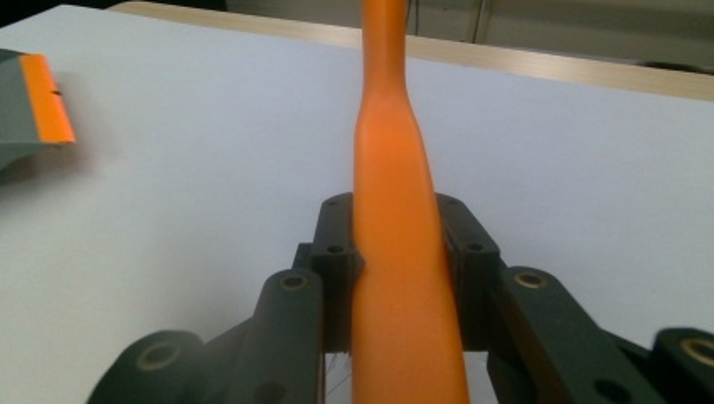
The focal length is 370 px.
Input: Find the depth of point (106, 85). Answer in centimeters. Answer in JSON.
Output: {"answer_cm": 33.8}
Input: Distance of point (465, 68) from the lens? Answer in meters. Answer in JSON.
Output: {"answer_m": 0.336}
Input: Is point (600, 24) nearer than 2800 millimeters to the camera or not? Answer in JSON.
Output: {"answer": true}
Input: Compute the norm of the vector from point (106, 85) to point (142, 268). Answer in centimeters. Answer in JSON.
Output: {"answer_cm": 23.8}
